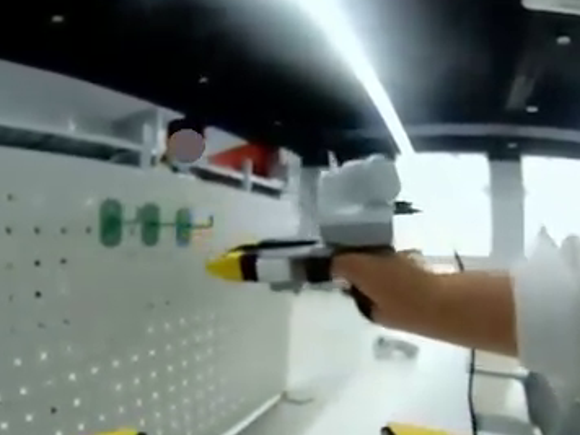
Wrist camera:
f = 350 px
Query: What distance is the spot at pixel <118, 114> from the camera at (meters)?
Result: The distance between the camera and the spot at pixel <118, 114> comes out to 3.1 metres.
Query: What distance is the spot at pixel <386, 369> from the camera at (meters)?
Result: The distance between the camera and the spot at pixel <386, 369> comes out to 0.8 metres.
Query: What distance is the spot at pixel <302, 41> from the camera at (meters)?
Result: The distance between the camera and the spot at pixel <302, 41> comes out to 3.0 metres.
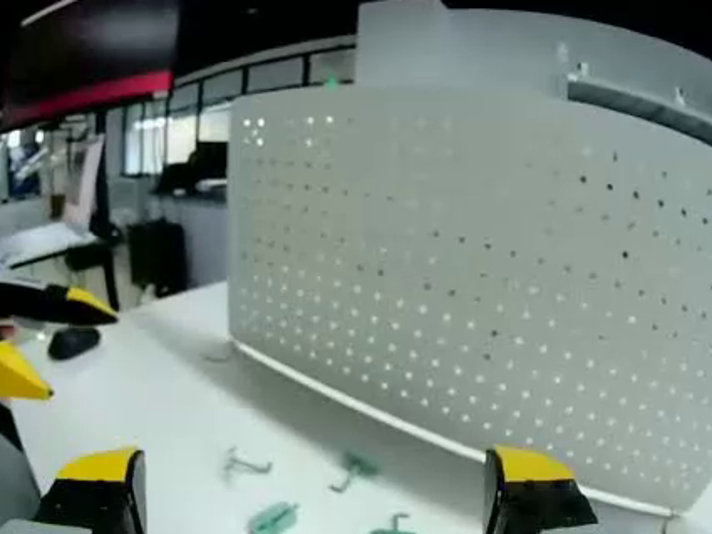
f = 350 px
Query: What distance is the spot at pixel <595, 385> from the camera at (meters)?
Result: The distance between the camera and the spot at pixel <595, 385> comes out to 0.3 metres.
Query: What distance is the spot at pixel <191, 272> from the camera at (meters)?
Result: The distance between the camera and the spot at pixel <191, 272> comes out to 2.5 metres.
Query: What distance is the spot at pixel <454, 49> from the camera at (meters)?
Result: The distance between the camera and the spot at pixel <454, 49> comes out to 2.4 metres.
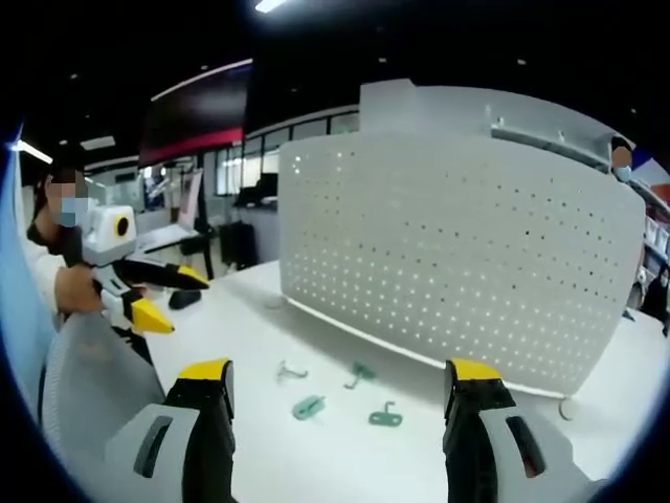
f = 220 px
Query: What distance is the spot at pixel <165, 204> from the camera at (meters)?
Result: The distance between the camera and the spot at pixel <165, 204> comes out to 3.4 metres.
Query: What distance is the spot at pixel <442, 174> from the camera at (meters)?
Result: The distance between the camera and the spot at pixel <442, 174> comes out to 0.3 metres.
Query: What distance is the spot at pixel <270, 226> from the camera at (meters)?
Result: The distance between the camera and the spot at pixel <270, 226> comes out to 2.4 metres.
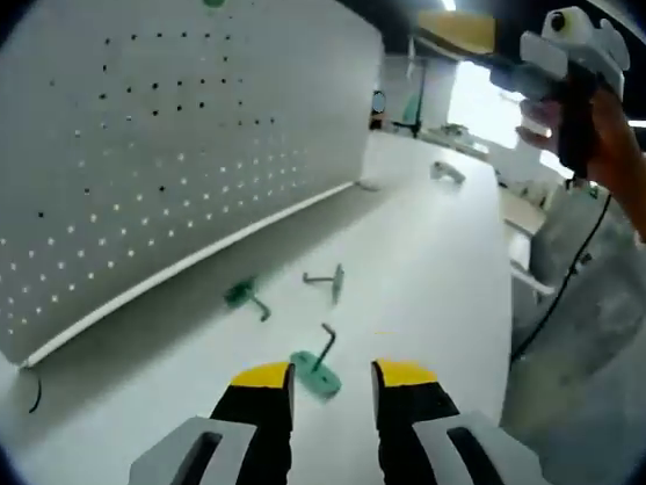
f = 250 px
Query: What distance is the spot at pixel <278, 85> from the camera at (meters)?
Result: The distance between the camera and the spot at pixel <278, 85> comes out to 0.3 metres.
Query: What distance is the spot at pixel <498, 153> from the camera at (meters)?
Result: The distance between the camera and the spot at pixel <498, 153> comes out to 3.9 metres.
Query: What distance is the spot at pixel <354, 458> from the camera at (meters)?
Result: The distance between the camera and the spot at pixel <354, 458> comes out to 0.1 metres.
